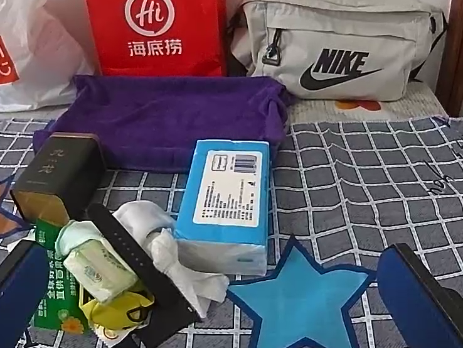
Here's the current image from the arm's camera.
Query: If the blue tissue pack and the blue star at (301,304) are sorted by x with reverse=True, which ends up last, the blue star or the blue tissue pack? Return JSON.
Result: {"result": "the blue tissue pack"}
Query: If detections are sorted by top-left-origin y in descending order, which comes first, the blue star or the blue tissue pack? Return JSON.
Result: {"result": "the blue star"}
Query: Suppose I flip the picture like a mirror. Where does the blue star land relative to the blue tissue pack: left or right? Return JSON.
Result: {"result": "left"}
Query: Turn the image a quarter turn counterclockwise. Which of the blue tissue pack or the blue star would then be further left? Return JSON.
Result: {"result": "the blue tissue pack"}
